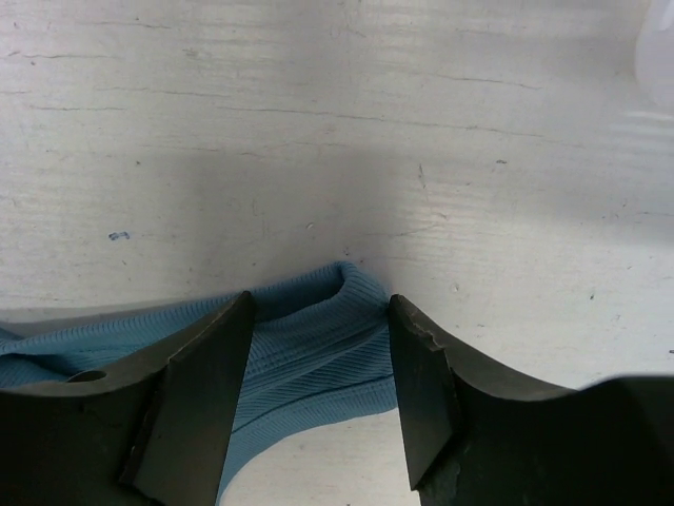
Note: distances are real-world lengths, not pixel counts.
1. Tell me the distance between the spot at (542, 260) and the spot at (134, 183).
About 143 mm, straight-line.
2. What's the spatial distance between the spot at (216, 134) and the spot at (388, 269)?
Around 73 mm.
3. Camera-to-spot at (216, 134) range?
The spot at (216, 134) sits about 125 mm away.
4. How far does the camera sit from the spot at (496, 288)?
Approximately 154 mm.
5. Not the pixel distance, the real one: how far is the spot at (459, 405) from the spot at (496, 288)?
Close to 97 mm.
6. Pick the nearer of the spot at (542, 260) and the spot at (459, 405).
The spot at (459, 405) is nearer the lens.
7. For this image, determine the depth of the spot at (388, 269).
It's roughly 149 mm from the lens.
